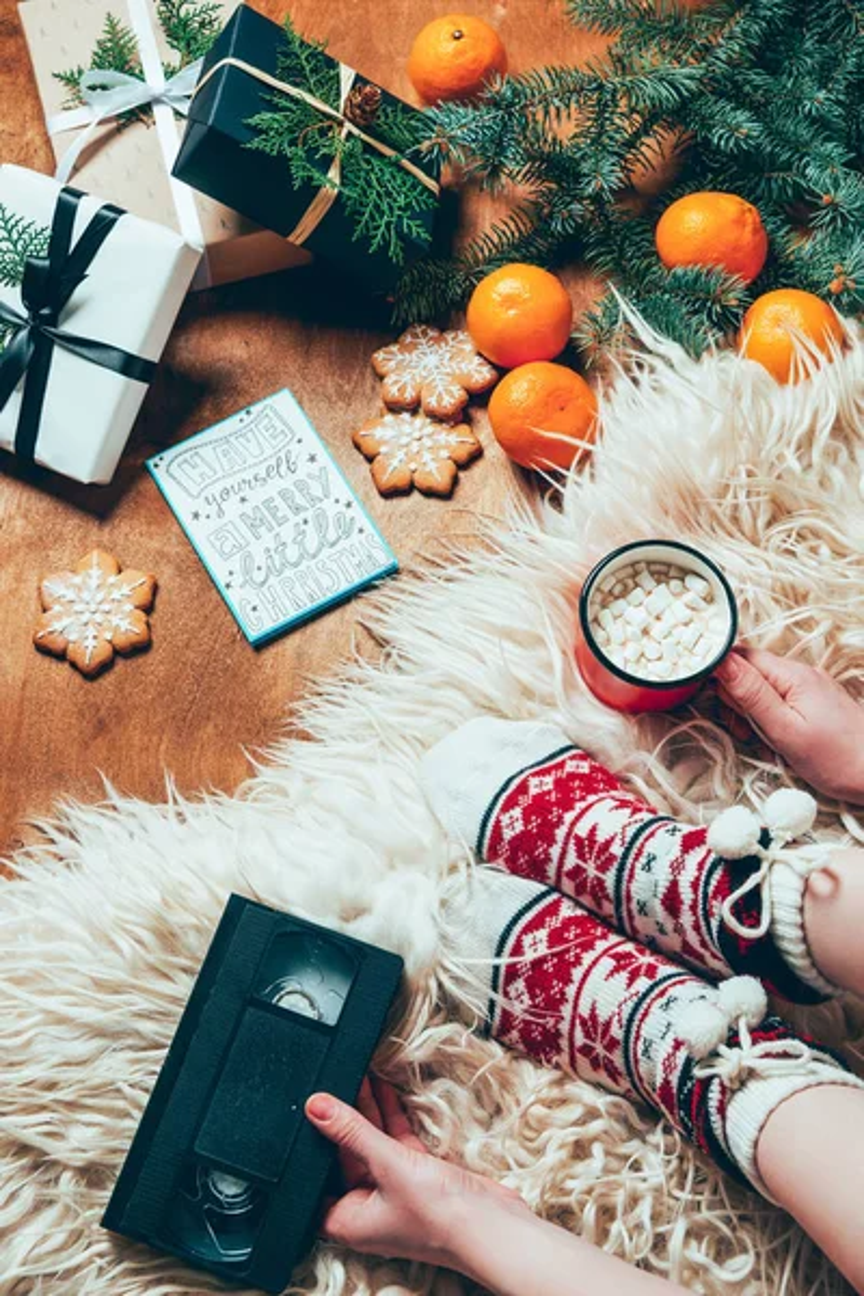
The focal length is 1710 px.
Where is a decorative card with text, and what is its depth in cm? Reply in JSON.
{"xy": [271, 517], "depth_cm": 99.8}
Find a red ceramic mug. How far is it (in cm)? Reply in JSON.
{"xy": [616, 675], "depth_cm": 90.0}
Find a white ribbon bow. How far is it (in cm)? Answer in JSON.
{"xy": [119, 102], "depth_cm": 99.6}
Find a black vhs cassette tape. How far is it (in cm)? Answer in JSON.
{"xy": [253, 1096], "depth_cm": 87.6}
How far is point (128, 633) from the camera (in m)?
0.983
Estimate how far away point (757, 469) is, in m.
0.958
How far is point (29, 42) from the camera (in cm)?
102.0
